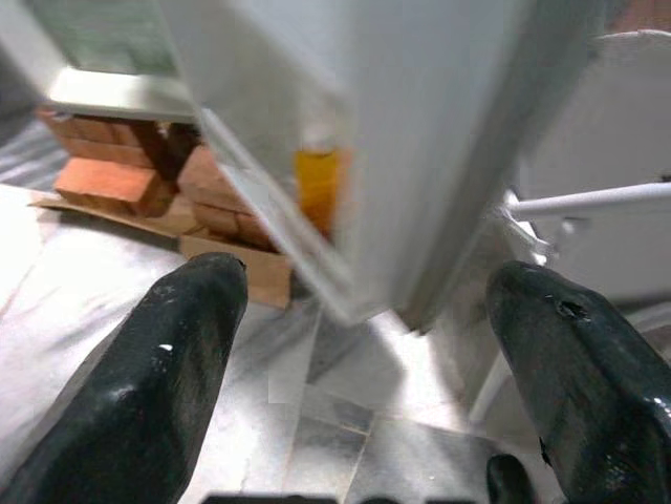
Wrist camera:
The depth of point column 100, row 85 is 83.4 centimetres.
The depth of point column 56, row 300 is 87.2 centimetres.
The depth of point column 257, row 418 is 75.5 centimetres.
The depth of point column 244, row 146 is 56.0 centimetres.
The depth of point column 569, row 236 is 36.4 centimetres.
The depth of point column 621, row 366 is 6.0 centimetres.
